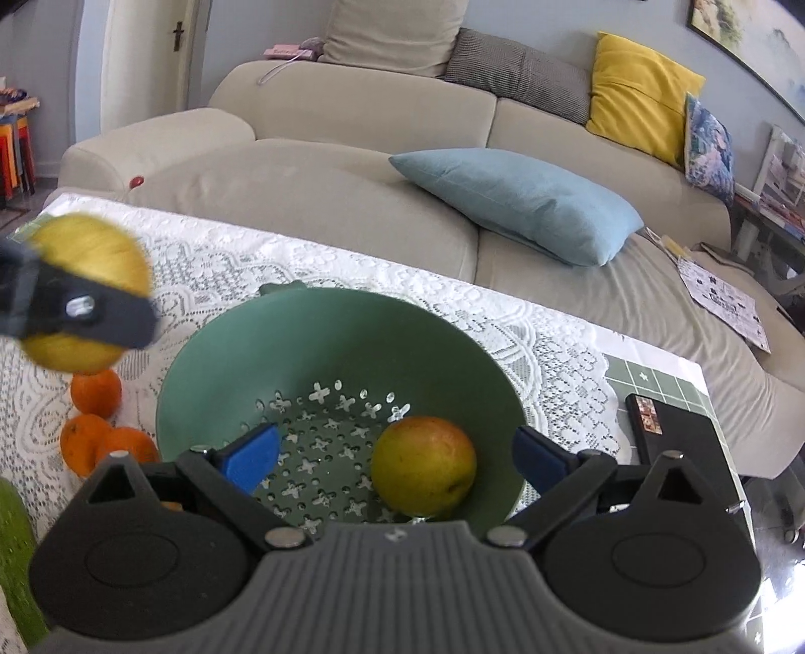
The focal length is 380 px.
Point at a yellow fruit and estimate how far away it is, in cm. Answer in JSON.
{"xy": [423, 460], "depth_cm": 19.3}
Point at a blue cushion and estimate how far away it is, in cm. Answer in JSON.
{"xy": [524, 198], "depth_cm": 56.9}
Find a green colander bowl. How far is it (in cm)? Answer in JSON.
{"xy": [328, 364], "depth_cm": 27.7}
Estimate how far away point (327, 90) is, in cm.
100.3
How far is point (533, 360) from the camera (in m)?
0.375
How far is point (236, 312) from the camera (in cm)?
22.1
